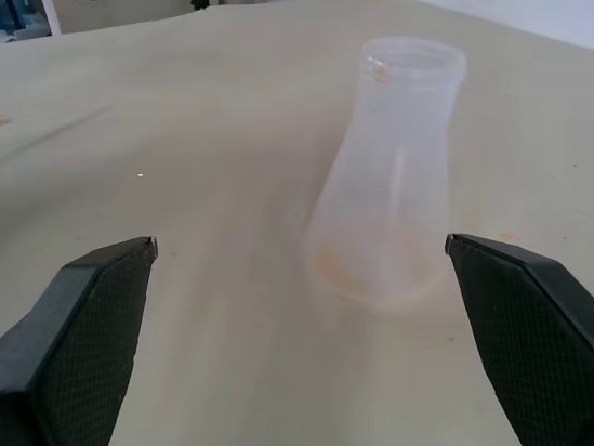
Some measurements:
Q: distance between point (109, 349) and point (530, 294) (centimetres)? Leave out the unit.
7

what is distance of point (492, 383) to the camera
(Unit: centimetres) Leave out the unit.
8

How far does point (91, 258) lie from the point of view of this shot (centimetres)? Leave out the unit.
8

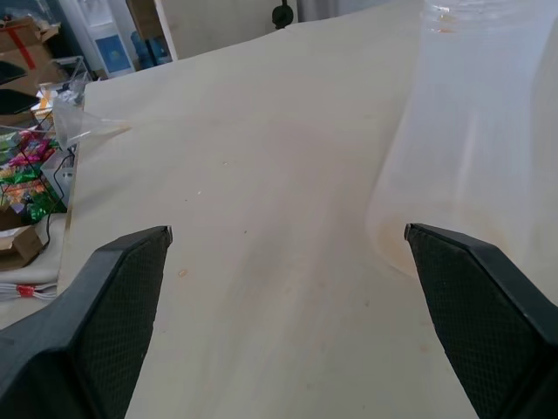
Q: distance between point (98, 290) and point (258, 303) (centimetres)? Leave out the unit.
14

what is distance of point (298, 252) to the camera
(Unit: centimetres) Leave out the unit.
22

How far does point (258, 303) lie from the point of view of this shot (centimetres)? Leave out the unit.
19

